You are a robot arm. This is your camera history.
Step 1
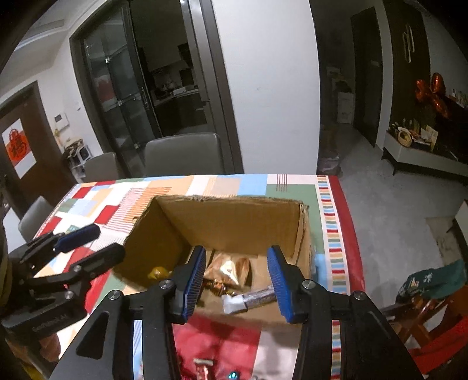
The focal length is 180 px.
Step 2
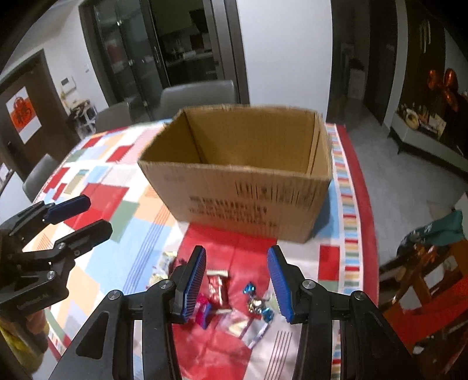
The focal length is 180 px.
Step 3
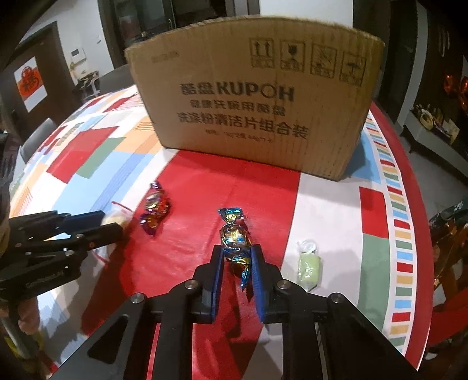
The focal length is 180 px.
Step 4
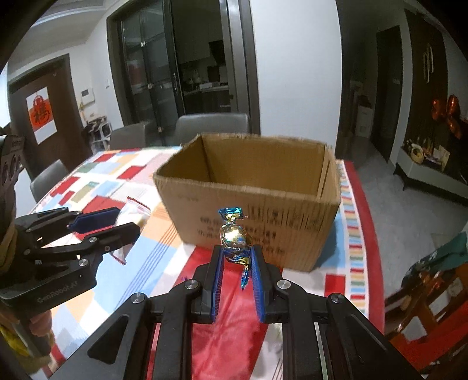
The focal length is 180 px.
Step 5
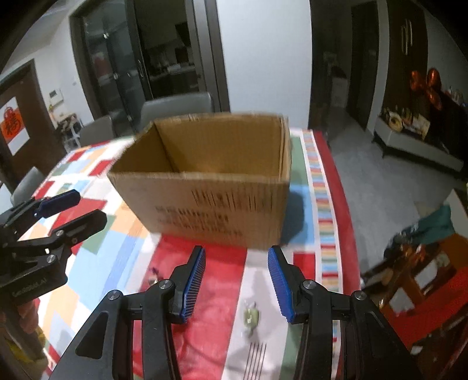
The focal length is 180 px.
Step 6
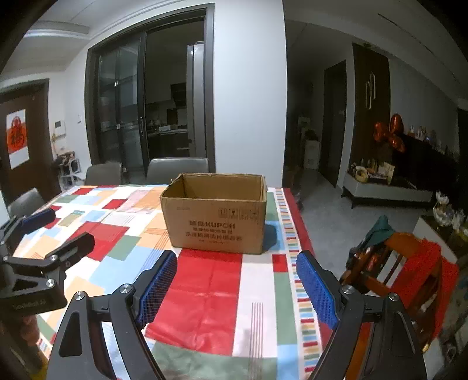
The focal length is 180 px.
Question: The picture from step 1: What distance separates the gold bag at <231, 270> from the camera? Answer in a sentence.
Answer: The depth is 277 mm.

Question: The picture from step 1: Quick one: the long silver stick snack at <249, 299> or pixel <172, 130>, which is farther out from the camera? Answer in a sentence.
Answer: That's pixel <172, 130>.

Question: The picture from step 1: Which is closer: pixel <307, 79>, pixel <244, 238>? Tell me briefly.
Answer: Going with pixel <244, 238>.

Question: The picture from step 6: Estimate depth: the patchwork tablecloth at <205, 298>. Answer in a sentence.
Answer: The patchwork tablecloth at <205, 298> sits about 314 mm away.

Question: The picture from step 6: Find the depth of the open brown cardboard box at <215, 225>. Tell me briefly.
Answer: About 390 mm from the camera.

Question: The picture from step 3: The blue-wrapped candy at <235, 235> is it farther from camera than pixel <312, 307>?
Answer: Yes.

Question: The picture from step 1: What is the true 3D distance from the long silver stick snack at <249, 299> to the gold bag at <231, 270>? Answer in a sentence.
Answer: They're about 56 mm apart.

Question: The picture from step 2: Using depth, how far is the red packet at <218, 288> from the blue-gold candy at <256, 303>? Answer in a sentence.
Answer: The distance is about 56 mm.

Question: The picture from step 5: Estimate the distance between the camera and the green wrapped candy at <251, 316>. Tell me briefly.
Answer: Depth: 197 mm.

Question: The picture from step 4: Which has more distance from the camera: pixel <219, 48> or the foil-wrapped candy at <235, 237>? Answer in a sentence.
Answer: It's pixel <219, 48>.

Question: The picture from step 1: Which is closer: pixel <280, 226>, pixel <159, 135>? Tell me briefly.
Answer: Pixel <280, 226>, I think.

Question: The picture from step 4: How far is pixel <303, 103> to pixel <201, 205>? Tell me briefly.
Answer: Just about 1209 mm.

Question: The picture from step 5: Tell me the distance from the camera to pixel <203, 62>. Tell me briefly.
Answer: 1141 mm or so.

